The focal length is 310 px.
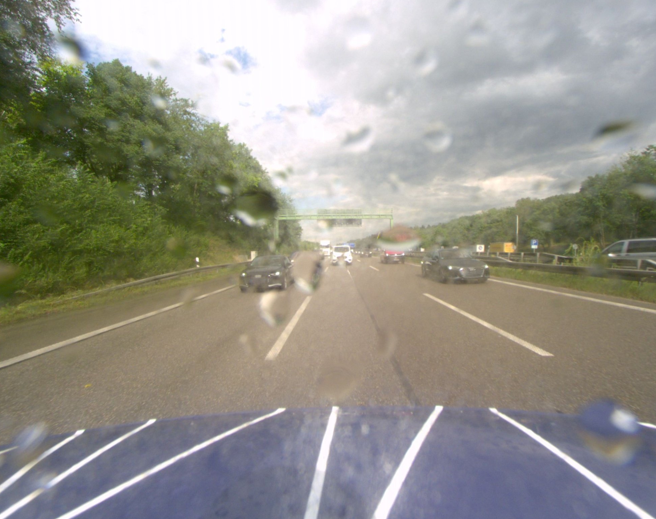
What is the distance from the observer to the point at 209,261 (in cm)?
2768

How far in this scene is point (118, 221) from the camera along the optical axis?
17116 millimetres

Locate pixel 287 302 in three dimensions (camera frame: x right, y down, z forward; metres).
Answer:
(-1.32, 1.39, 10.00)

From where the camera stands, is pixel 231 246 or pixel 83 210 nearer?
pixel 83 210

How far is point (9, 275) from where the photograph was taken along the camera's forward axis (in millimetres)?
10307

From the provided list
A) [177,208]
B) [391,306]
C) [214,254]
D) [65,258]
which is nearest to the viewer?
[391,306]

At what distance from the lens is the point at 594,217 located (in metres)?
67.6

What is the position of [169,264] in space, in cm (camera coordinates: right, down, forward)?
(-1016, 30, 1986)

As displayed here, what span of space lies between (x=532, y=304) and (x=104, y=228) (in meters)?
17.1

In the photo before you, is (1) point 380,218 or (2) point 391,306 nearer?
(2) point 391,306

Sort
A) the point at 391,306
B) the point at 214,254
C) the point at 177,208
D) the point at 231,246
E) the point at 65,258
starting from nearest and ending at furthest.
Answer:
the point at 391,306 < the point at 65,258 < the point at 177,208 < the point at 214,254 < the point at 231,246

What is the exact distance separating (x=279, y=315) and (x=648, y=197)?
192 ft

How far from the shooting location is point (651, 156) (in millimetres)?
41925

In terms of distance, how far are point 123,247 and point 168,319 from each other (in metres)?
10.1

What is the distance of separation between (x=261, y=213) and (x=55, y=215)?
98.7ft

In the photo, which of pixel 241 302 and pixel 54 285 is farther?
pixel 54 285

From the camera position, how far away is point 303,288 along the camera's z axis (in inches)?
524

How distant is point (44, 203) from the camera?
13474 millimetres

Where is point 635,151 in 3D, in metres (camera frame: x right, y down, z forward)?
(51.45, -17.94, 49.46)

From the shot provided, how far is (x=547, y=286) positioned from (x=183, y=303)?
42.6ft

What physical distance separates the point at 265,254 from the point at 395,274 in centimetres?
3096

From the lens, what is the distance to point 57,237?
12.3m

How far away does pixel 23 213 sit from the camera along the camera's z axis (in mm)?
11618
